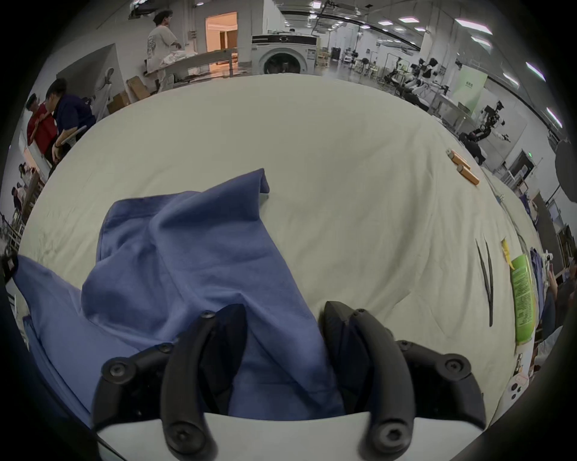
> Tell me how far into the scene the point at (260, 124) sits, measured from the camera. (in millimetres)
Somewhere near 224 millimetres.
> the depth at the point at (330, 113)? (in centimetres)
Its depth is about 26 centimetres.
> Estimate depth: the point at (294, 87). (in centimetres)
Estimated at 35 centimetres.
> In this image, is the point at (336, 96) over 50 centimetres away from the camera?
No
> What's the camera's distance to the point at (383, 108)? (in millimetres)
333 millimetres or so.
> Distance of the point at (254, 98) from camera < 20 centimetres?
No
